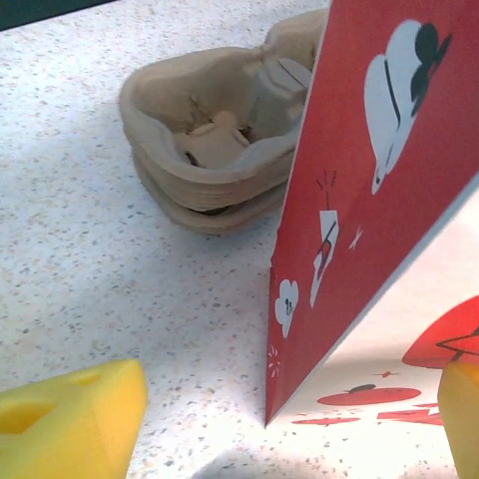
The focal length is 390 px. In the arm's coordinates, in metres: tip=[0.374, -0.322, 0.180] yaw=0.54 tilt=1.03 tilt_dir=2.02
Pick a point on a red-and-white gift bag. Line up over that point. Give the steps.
Red-and-white gift bag: pixel (442, 232)
Spot straight below the gripper: (253, 436)
Offset right in the picture ≈ 0.015 m
Offset up in the picture ≈ 0.012 m
Picture right, in the arm's axes = (cos(yaw), sin(yaw)) = (cos(0.54), sin(0.54)) = (0.858, 0.514)
Picture up, in the arm's axes = (-sin(yaw), cos(yaw)) = (-0.514, 0.858)
Move = offset right × picture right + offset up × picture up = 0.015 × (0.858, 0.514) + 0.012 × (-0.514, 0.858) = (0.007, 0.018) m
Target = tip + move = (0.374, -0.322) + (0.007, 0.018) = (0.381, -0.304) m
Length of the move = √(0.007² + 0.018²) = 0.019 m
Lined up to begin with (within 0.02 m)? 0.019 < 0.02, so yes
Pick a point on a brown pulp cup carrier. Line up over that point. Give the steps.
Brown pulp cup carrier: pixel (212, 117)
Spot straight below the gripper: (253, 436)
Offset right in the picture ≈ -0.043 m
Offset up in the picture ≈ 0.198 m
Picture right, in the arm's axes = (cos(yaw), sin(yaw)) = (cos(0.54), sin(0.54)) = (0.858, 0.514)
Picture up, in the arm's axes = (-sin(yaw), cos(yaw)) = (-0.514, 0.858)
Move = offset right × picture right + offset up × picture up = -0.043 × (0.858, 0.514) + 0.198 × (-0.514, 0.858) = (-0.139, 0.148) m
Target = tip + move = (0.374, -0.322) + (-0.139, 0.148) = (0.235, -0.174) m
Length of the move = √((-0.139)² + 0.148²) = 0.203 m
Lined up to begin with (within 0.02 m)? 0.203 ≥ 0.02, so no
